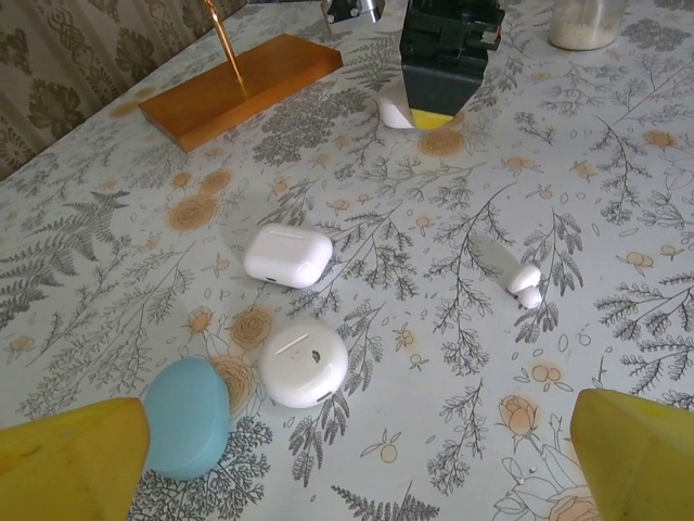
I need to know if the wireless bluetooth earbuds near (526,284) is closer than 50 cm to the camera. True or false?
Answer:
True.
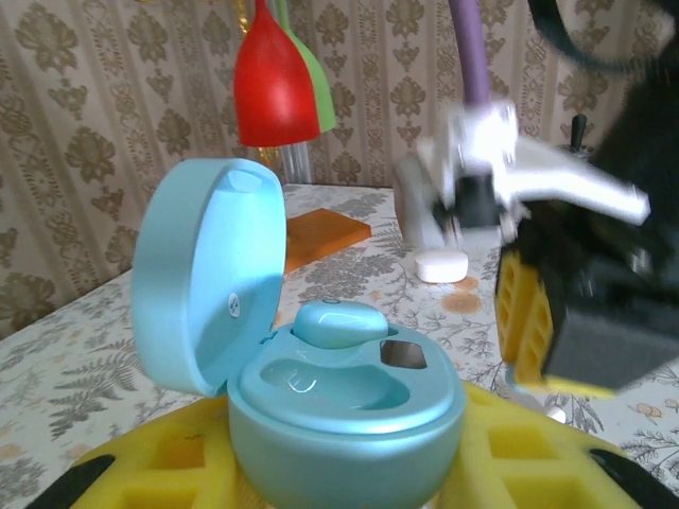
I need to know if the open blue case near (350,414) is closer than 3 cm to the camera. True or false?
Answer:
False.
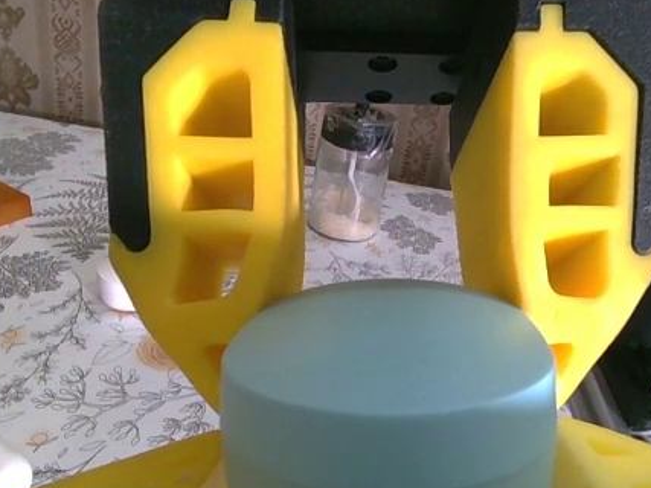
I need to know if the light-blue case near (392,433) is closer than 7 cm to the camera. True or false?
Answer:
True.
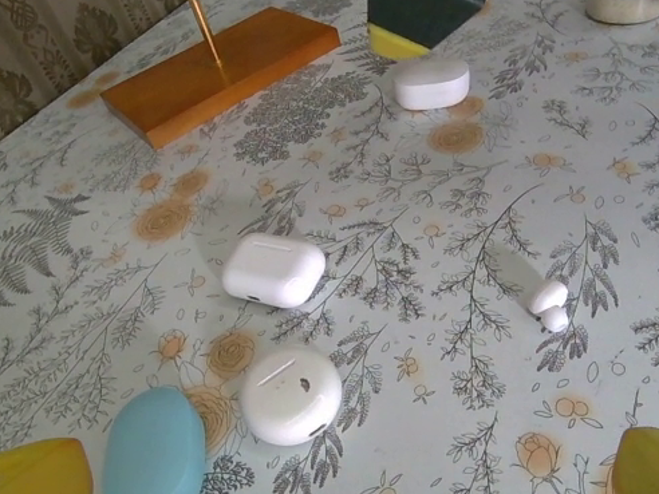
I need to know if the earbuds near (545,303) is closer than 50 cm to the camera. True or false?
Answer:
True.
